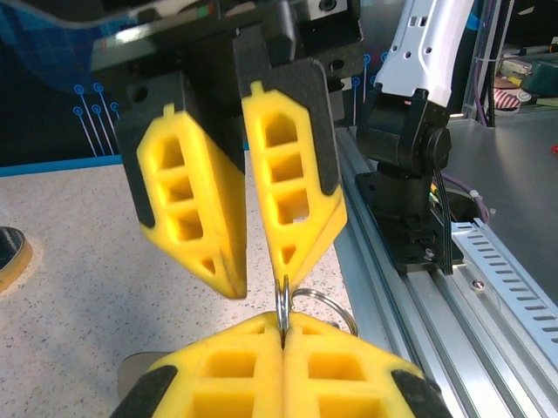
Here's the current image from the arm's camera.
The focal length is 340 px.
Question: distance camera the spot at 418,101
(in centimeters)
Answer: It's 31.2cm away.

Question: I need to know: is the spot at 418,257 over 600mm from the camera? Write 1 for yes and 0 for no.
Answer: 0

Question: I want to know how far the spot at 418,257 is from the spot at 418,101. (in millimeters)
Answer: It's about 154mm.

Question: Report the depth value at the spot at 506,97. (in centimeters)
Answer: Roughly 65.5cm.

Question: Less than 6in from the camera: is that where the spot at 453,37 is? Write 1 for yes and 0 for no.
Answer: 0

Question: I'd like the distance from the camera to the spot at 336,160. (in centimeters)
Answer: Roughly 9.8cm.

